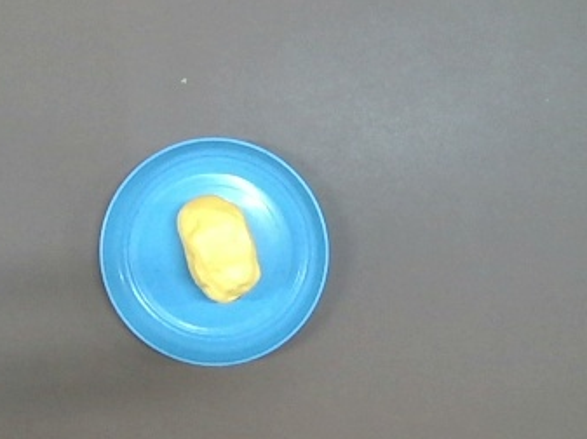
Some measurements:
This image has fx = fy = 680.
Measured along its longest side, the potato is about 9.0 cm.
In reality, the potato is 5.8 cm wide.
